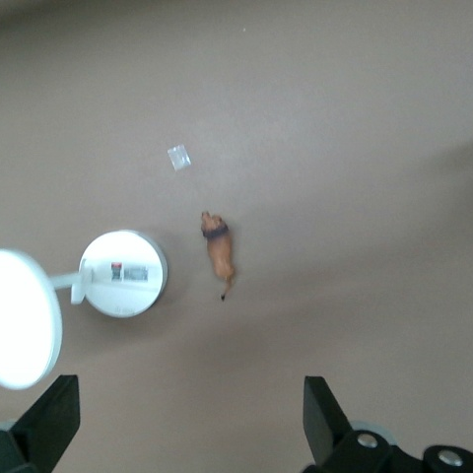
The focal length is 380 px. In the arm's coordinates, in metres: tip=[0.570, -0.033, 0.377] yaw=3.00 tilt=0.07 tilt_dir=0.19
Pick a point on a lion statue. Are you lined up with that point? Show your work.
Lion statue: pixel (220, 252)
Where the gripper would land: (227, 258)
Gap right in the image ≈ -0.008 m
Gap up in the image ≈ 0.008 m
Image right, in the arm's axes = (cos(yaw), sin(yaw)) = (cos(3.00), sin(3.00)) = (-0.990, 0.141)
Image up, in the arm's axes = (-sin(yaw), cos(yaw)) = (-0.141, -0.990)
Move = gap right × image right + gap up × image up = -0.008 × (-0.990, 0.141) + 0.008 × (-0.141, -0.990) = (0.007, -0.009) m
Goal = tip + move = (0.570, -0.033) + (0.007, -0.009) = (0.577, -0.042) m
Distance to move = √(0.007² + (-0.009)²) = 0.011 m
Lined up (within 0.02 m)? 0.011 < 0.02, so yes
